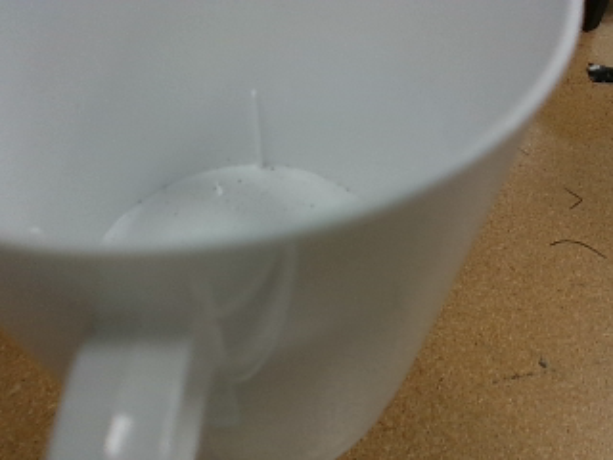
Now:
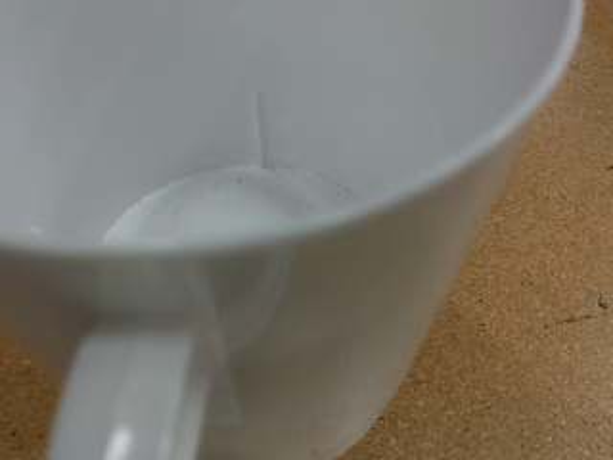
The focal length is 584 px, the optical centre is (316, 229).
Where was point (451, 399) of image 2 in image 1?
[413, 444]
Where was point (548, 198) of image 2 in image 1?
[500, 269]
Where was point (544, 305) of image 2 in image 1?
[494, 363]
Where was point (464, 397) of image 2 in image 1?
[424, 442]
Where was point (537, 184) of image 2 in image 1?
[491, 257]
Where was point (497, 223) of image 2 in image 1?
[456, 290]
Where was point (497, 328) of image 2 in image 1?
[453, 382]
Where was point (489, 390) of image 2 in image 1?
[445, 436]
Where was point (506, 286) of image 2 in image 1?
[462, 346]
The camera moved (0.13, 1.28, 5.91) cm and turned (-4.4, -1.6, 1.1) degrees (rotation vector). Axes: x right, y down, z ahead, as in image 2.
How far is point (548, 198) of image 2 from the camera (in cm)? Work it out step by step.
Same point in image 1: (500, 269)
Lens distortion: small
With the camera's turn undone = (500, 269) rotated by (4.4, 1.6, -1.1) degrees = (518, 221)
Parallax in x = 518 − 548 = -30 px
Pixels from centre = 518 − 316 = 202 px
Depth = (focal length × move right − pixels from centre × move ahead) ÷ parallax = (584 × 0.13 − 202 × 5.91) ÷ (-30) = (75.92 − 1193.82) ÷ (-30) = -1117.9 ÷ (-30) = 37.3 cm
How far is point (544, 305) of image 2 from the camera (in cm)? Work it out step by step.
Same point in image 1: (494, 363)
Lens distortion: small
With the camera's turn undone = (494, 363) rotated by (4.4, 1.6, -1.1) degrees = (511, 314)
Parallax in x = 511 − 544 = -33 px
Pixels from centre = 511 − 316 = 195 px
Depth = (focal length × move right − pixels from centre × move ahead) ÷ parallax = (584 × 0.13 − 195 × 5.91) ÷ (-33) = (75.92 − 1152.45) ÷ (-33) = -1076.53 ÷ (-33) = 32.6 cm
